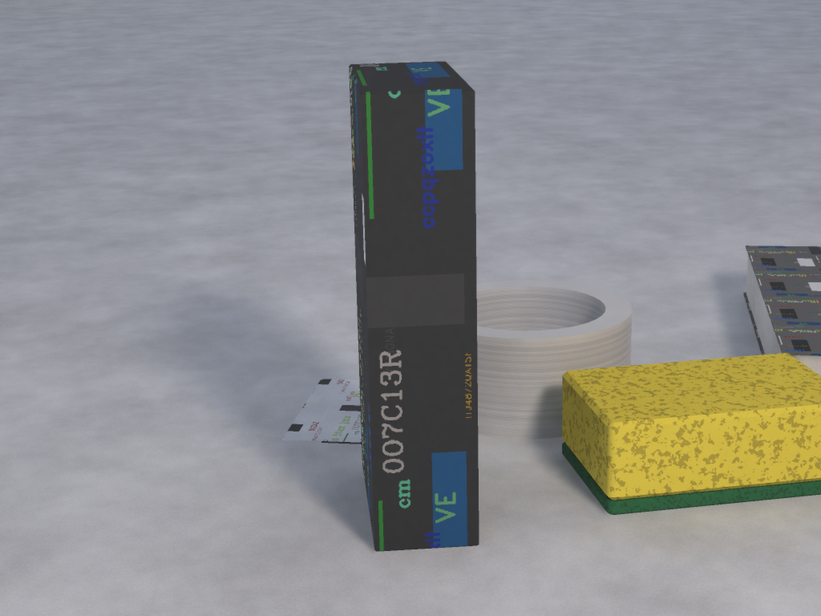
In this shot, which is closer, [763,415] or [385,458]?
[385,458]

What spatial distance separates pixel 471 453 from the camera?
21.22 inches

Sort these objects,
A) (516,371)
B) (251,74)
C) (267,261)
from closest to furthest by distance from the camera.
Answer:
(516,371)
(267,261)
(251,74)

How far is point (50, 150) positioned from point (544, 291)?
0.84 metres

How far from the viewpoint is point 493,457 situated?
636mm

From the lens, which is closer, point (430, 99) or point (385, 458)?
point (430, 99)

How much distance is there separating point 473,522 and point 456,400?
50mm

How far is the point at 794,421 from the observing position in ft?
1.89

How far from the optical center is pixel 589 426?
59.0 centimetres

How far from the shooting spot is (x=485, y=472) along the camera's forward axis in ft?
2.04

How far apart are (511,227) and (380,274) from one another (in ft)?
1.83

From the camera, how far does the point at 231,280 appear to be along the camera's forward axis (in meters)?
0.94

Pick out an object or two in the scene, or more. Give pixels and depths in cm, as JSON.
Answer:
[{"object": "sponge", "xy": [694, 431], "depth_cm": 57.0}]

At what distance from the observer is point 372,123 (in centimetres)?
50.1

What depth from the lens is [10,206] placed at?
1179mm

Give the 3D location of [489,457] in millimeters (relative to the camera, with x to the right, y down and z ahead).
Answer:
(35, 66, 636)

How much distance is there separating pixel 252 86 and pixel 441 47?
0.50 metres

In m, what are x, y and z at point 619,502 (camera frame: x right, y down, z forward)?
(0.083, 0.078, 0.573)
